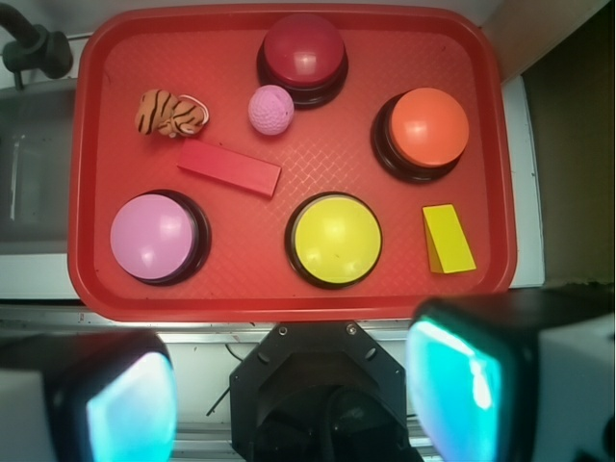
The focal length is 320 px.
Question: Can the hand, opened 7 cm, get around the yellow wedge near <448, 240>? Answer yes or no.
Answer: Yes

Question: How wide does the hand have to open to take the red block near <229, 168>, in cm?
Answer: 2.8 cm

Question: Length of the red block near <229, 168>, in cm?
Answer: I'd guess 9.3 cm.

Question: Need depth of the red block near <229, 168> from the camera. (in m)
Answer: It's about 0.289 m away.

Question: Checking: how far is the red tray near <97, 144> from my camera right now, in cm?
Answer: It's 30.0 cm away.

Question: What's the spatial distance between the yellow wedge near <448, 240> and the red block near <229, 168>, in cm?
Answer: Somewhere around 21.1 cm.

